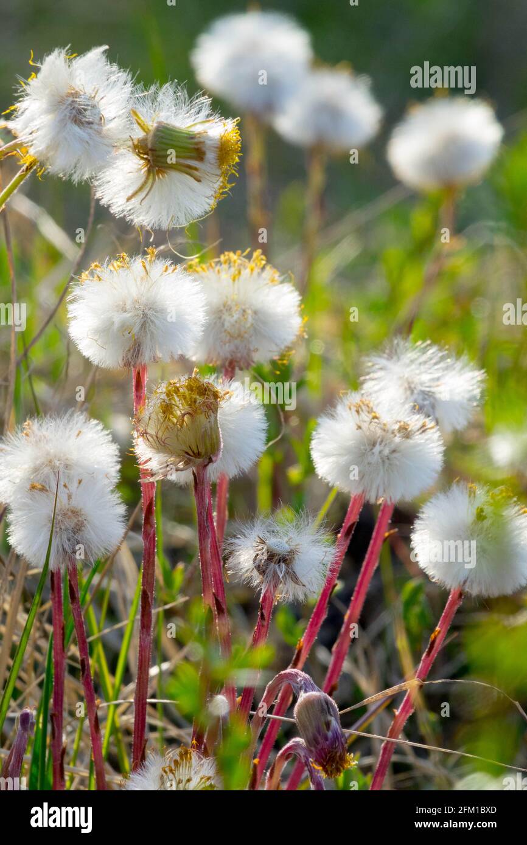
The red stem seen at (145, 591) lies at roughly 36.5 centimetres from the camera.
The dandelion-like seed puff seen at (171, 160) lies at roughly 35.3 centimetres from the camera.
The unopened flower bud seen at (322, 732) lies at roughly 33.2 centimetres from the camera.
